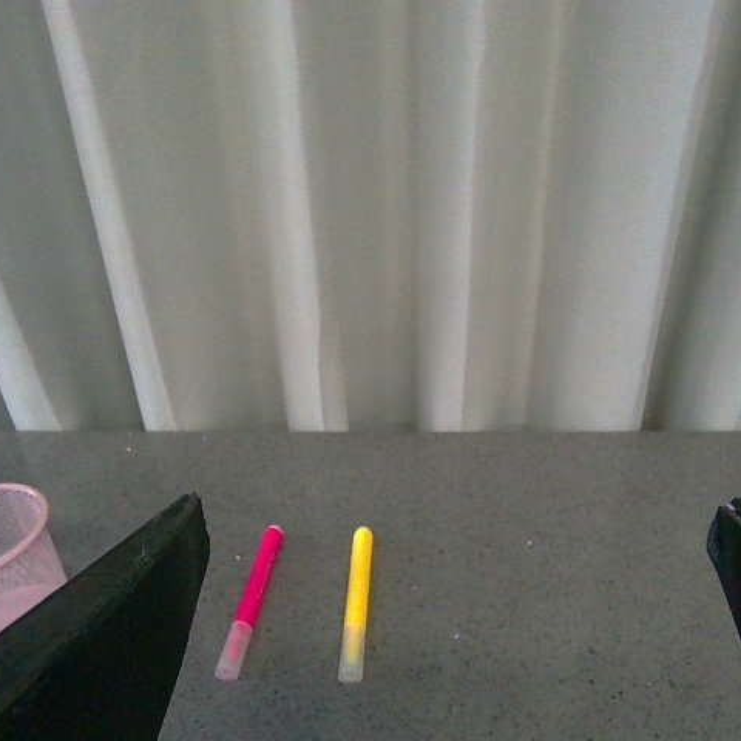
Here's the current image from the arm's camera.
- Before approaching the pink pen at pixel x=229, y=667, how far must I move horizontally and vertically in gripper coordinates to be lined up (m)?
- 0.119 m left and 0.293 m down
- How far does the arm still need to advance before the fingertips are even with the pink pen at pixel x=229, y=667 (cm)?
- about 17.4 cm
